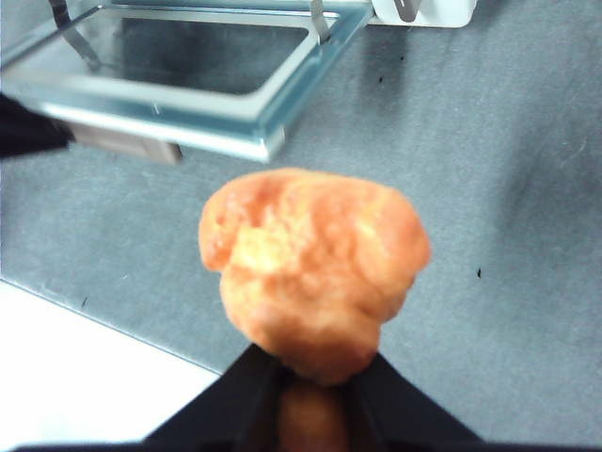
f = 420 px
Test: the golden-orange bread at pixel column 310, row 265 width greater than 40 millimetres? (Y/N)
=> Y.
For my depth test, please say which of the golden-orange bread at pixel column 310, row 265 and the open door at pixel column 189, row 123 is the farther object.
=> The open door.
Camera distance of the grey table at pixel column 489, row 188? No need to be exact.
=> Approx. 291 millimetres.
